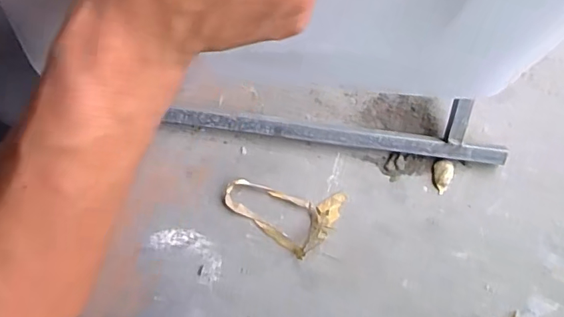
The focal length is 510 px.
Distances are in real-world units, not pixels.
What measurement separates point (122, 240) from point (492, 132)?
2.048 ft

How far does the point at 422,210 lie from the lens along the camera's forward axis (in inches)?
32.31

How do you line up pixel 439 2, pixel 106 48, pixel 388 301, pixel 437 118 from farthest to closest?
pixel 437 118
pixel 388 301
pixel 439 2
pixel 106 48

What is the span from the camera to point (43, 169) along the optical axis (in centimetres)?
23.4

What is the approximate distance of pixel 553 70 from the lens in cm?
88.0

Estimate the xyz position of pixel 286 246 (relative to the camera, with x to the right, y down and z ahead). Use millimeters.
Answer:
(7, 136, 800)

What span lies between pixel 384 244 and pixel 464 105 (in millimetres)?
246

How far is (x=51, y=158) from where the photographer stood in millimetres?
232

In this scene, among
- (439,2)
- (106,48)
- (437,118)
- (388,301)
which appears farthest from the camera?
(437,118)

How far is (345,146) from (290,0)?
1.999ft

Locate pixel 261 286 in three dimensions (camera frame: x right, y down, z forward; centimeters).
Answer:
(-3.2, 19.8, 78.9)

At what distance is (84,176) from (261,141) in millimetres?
625

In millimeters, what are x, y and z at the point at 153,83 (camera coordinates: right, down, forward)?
(-61, -35, 243)

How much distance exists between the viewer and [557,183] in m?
0.832

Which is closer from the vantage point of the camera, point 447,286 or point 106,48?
point 106,48

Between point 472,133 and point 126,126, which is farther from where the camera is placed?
point 472,133

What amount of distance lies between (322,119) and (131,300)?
41.7 centimetres

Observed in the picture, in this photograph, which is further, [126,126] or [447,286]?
[447,286]

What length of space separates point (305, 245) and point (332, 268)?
5.5cm

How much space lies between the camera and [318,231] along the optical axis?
0.798m

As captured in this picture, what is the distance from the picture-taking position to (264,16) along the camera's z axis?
0.233 metres

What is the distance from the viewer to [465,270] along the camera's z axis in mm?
797

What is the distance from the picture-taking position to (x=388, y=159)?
2.766ft
